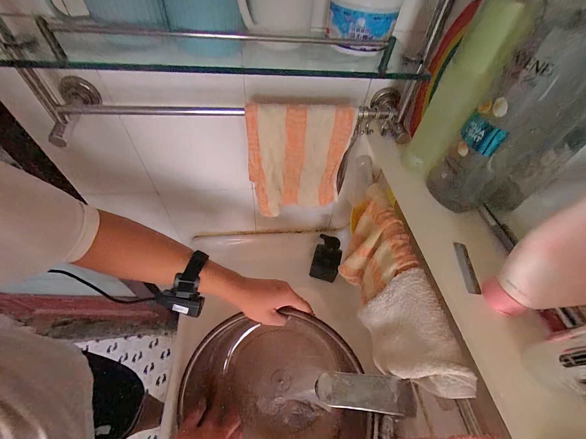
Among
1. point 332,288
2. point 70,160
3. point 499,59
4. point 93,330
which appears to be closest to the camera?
point 499,59

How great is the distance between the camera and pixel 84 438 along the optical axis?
41.5 centimetres

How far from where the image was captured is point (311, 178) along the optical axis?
453 mm

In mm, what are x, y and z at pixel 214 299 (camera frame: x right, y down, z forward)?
(-368, 374, 1195)

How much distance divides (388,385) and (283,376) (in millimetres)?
279

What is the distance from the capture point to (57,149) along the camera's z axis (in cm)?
44.2

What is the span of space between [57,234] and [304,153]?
347mm

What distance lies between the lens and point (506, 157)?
10.07 inches

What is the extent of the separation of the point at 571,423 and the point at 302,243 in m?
0.55

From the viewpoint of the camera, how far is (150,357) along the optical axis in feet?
3.64

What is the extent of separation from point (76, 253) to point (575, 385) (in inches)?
20.06

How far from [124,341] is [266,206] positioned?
43.90 inches

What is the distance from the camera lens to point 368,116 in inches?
14.61

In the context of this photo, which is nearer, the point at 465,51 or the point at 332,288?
the point at 465,51

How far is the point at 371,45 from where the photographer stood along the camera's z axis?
0.930ft

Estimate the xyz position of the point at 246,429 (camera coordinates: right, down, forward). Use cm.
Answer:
(-9.1, 41.0, 49.5)

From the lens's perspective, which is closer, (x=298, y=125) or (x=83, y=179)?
(x=298, y=125)

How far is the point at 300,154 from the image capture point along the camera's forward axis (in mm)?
420

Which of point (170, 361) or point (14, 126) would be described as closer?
point (14, 126)

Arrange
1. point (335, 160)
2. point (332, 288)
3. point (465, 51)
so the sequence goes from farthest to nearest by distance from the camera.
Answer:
1. point (332, 288)
2. point (335, 160)
3. point (465, 51)

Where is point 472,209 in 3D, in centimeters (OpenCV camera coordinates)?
(20.8, -1.1, 29.5)

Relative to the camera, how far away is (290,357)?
1.787 ft

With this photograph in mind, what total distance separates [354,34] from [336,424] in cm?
63.9
